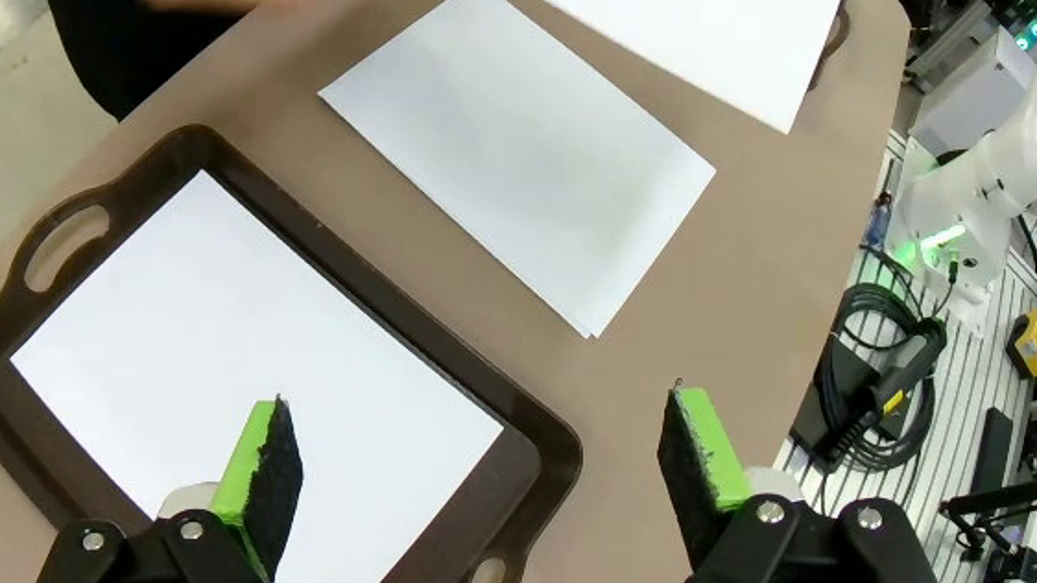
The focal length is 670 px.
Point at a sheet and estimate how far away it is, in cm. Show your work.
Pixel: (543, 161)
Opposite edges: (403, 32), (655, 257)
Apparent size = sqrt((655 - 403)**2 + (257 - 32)**2) = 338 px
Real size ~ 29.6 cm
Distance = focal length * real size / apparent size = 670 * 29.6 / 338 = 58.7 cm
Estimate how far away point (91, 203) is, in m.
0.440
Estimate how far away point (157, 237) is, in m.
0.460
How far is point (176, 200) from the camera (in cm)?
47.5
